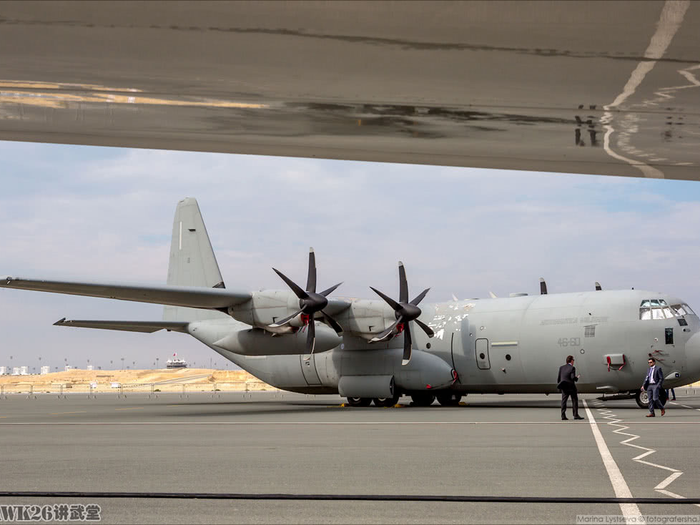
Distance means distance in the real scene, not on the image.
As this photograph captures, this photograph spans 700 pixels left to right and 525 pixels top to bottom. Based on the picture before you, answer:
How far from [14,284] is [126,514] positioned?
1504cm

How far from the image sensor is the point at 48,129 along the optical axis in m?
3.30

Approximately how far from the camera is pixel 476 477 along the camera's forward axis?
858 centimetres

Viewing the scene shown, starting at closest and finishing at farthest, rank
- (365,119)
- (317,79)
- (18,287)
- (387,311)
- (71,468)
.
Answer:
1. (317,79)
2. (365,119)
3. (71,468)
4. (18,287)
5. (387,311)

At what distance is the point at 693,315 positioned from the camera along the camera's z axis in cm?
2168

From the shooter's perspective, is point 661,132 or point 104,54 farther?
point 661,132

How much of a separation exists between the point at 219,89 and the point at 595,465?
8.14 metres

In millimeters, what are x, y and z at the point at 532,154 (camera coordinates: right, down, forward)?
(914, -543, 3816)

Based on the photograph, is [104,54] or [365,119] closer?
[104,54]

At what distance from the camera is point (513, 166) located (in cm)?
411

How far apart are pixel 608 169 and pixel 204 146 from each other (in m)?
2.17

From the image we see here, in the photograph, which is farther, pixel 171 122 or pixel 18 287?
pixel 18 287

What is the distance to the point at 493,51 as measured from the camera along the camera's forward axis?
241 cm

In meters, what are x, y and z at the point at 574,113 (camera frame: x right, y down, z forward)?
(0.91, -0.61, 3.10)

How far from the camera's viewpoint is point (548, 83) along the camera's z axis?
274 cm

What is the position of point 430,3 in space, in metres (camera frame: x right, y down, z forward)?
(0.22, -0.71, 2.09)

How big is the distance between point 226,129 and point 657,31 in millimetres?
1825

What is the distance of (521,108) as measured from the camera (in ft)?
9.99

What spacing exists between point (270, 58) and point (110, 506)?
5653 mm

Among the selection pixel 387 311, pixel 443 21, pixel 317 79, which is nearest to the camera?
pixel 443 21

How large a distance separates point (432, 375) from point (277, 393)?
30.6m

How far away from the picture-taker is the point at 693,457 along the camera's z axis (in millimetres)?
10268

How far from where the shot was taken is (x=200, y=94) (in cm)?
287
